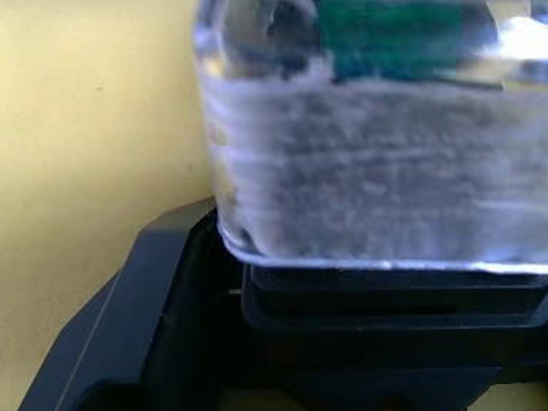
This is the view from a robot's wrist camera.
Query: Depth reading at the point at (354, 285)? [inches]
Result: roughly 2.5 inches
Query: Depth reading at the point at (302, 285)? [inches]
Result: roughly 2.6 inches
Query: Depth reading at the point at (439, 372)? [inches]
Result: roughly 2.9 inches
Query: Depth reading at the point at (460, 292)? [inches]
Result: roughly 2.5 inches
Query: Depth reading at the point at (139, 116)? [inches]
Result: roughly 4.7 inches
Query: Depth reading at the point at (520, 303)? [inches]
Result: roughly 2.6 inches
